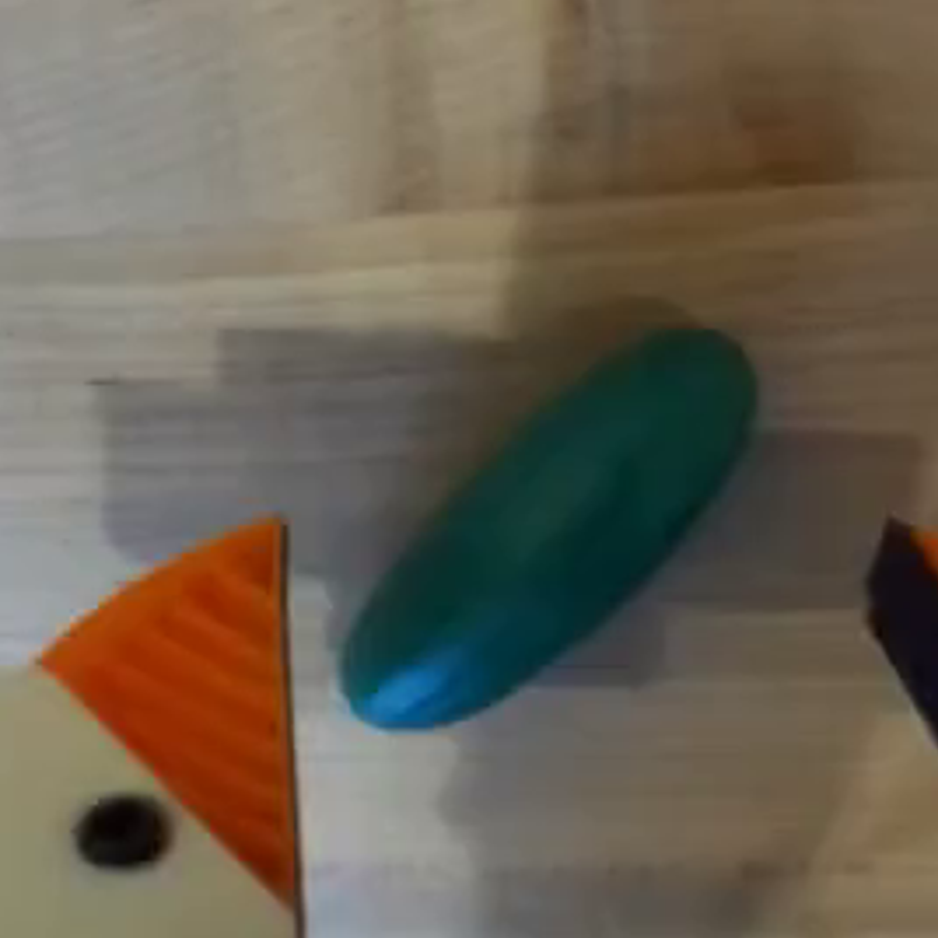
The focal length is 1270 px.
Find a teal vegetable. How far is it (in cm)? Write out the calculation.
Location: (547, 540)
Opposite edges: (366, 720), (737, 348)
Size in pixels = sqrt((737 - 366)**2 + (720 - 348)**2) = 525 px
True size ~ 8.7 cm
Depth = focal length * true size / size in pixels = 1270 * 8.7 / 525 = 21.0 cm
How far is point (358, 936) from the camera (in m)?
0.279
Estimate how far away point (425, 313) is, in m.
0.213
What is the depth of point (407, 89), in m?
0.197
